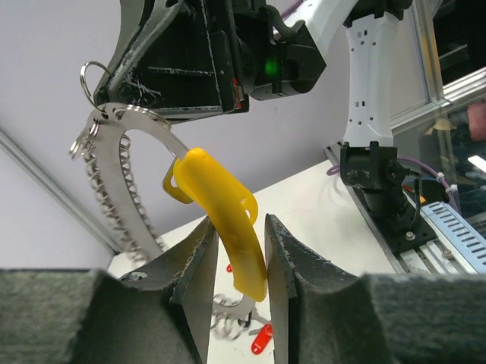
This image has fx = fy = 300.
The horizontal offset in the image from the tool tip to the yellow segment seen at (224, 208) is 0.7 cm left.
